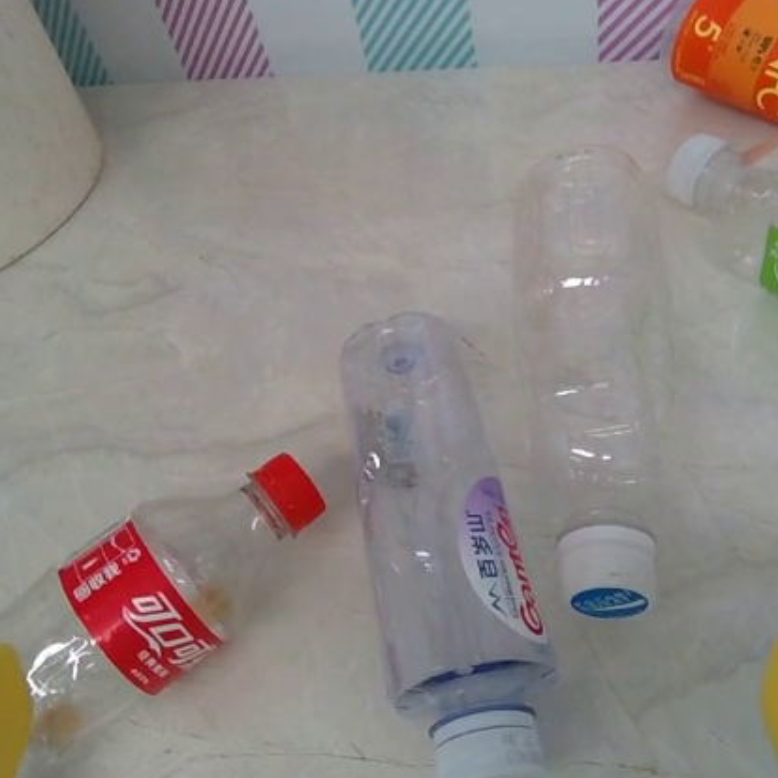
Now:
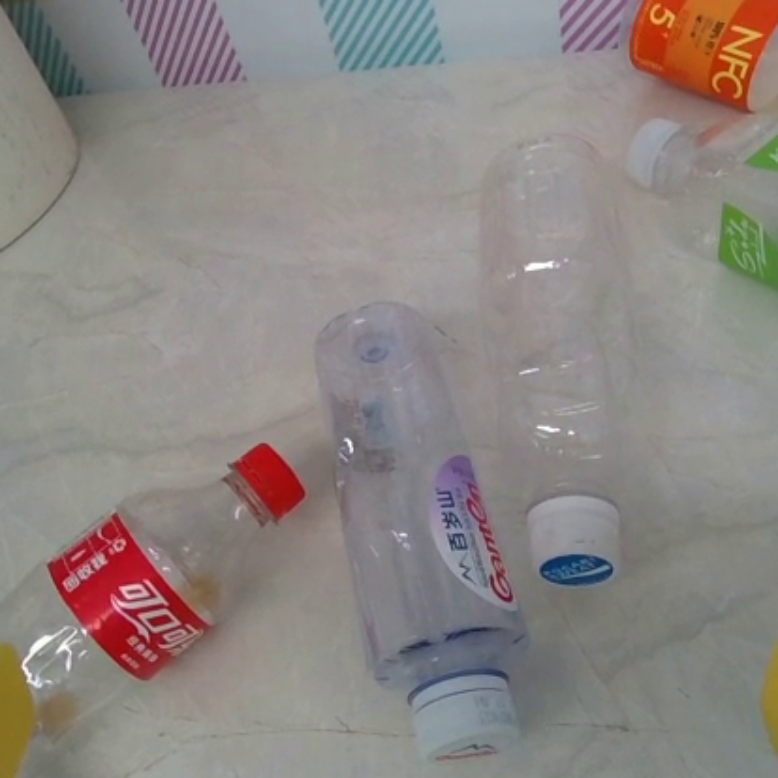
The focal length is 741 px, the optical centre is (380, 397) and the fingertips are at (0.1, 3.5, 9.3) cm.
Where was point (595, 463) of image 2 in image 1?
[629, 490]
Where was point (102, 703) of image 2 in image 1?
[108, 717]
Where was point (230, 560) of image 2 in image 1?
[245, 574]
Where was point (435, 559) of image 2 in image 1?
[463, 585]
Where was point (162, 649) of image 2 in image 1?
[173, 664]
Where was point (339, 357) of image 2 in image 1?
[364, 367]
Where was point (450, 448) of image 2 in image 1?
[479, 468]
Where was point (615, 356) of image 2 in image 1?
[652, 378]
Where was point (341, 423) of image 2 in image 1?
[364, 435]
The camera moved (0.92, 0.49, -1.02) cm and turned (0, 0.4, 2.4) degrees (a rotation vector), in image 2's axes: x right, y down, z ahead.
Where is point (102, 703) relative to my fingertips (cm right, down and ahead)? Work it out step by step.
In image 1: (108, 717)
Lens distortion: small
Corrected for the turn = (108, 717) rotated by (0, -0.4, -2.4) degrees = (116, 729)
Parallax in y = 729 - 703 = 26 px
Pixels from centre = 729 - 397 = 332 px
Depth = (focal length × move down - pixels from centre × move ahead) / parallax = (741 × 0.49 - 332 × (-1.02)) / 26 = (363.09 - (-338.64)) / 26 = 701.73 / 26 = 27.0 cm
Right of the camera ≈ -10.2 cm
Down from the camera ≈ 11.3 cm
Offset = (right, down, depth) - fingertips = (-10.2, 11.3, 27.0) - (0.1, 3.5, 9.3) = (-10.3, 7.8, 17.7) cm
Is that point where the fingertips would close? no
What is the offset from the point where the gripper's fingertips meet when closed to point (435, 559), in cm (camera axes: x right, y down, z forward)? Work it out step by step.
In image 1: (463, 585)
Lens distortion: small
Corrected for the turn = (463, 585) rotated by (0, -0.4, -2.4) degrees = (466, 581)
Parallax in x = 466 - 435 = 31 px
Pixels from centre = 466 - 380 = 86 px
Depth = (focal length × move right - pixels from centre × move ahead) / parallax = (741 × 0.92 - 86 × (-1.02)) / 31 = (681.72 - (-87.72)) / 31 = 769.44 / 31 = 24.8 cm
Right of the camera = (x - centre x) × depth / focal length = (435 - 380) × 24.8 / 741 = 1.8 cm
Down from the camera = (y - centre y) × depth / focal length = (559 - 397) × 24.8 / 741 = 5.4 cm
Offset = (right, down, depth) - fingertips = (1.8, 5.4, 24.8) - (0.1, 3.5, 9.3) = (1.7, 1.9, 15.5) cm
Is that point where the fingertips would close? no
